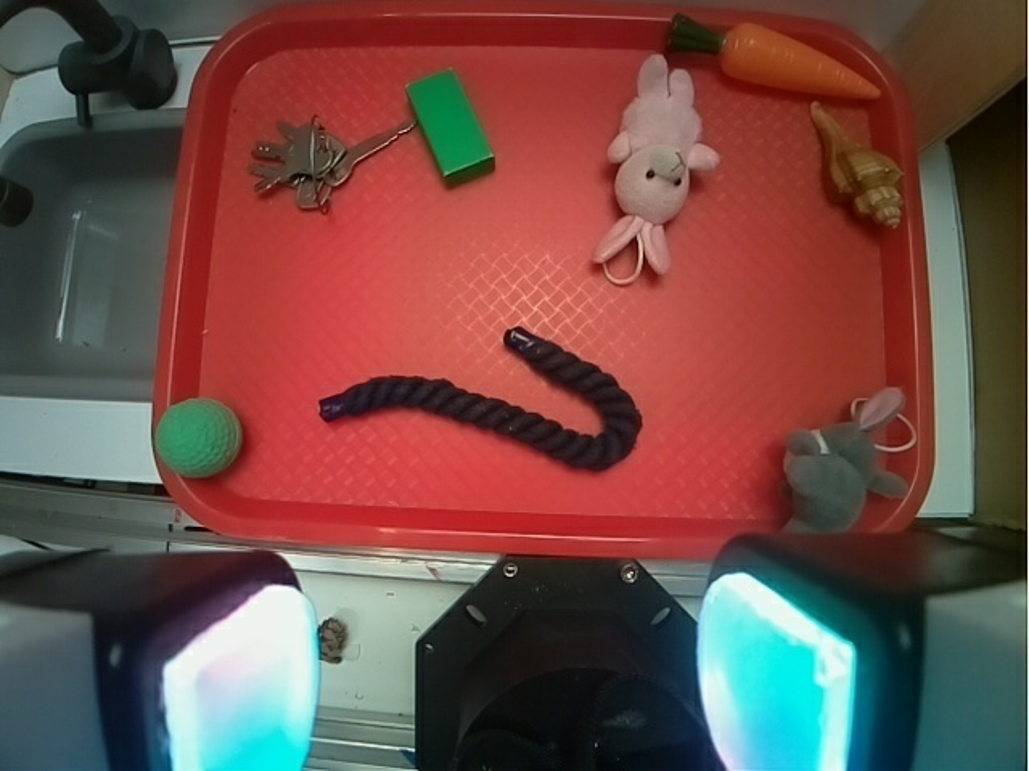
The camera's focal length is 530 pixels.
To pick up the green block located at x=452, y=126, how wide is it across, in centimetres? around 3.1 cm
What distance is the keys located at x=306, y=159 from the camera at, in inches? around 11.6 in
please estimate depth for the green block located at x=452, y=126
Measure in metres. around 0.283 m
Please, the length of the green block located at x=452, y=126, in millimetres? around 63 mm
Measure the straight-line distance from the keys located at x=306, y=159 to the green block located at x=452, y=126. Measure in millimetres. around 85 mm
